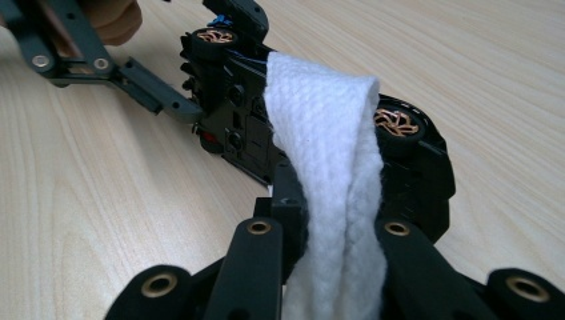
Input: How far off is the folded white wipe @ (327, 134) from point (359, 88), in cm? A rough figure will do.
Output: 2 centimeters.
Input: Where along the depth axis is the folded white wipe @ (327, 134), counting from the camera?
a) 4 centimeters b) 16 centimeters c) 33 centimeters d) 8 centimeters
Output: d
Input: Along the viewing direction, how far away is point (87, 228)?
a) 10 centimeters b) 15 centimeters
Output: b
Input: Please report the distance between the lens and point (33, 228).
a) 15 centimeters b) 22 centimeters
Output: a
Input: I'd like the distance from the camera to point (331, 91).
a) 12 centimeters b) 9 centimeters
Output: b
